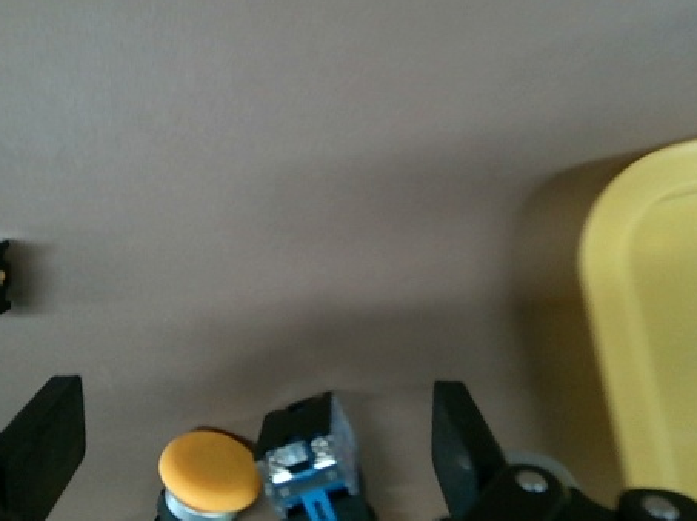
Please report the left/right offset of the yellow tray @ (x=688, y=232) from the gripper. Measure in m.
0.152 m right, roughly.

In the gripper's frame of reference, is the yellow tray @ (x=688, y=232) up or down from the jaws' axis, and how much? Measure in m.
The gripper should go 0.033 m up.

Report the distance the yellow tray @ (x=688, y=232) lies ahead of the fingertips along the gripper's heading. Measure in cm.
The yellow tray @ (x=688, y=232): 5.6 cm.

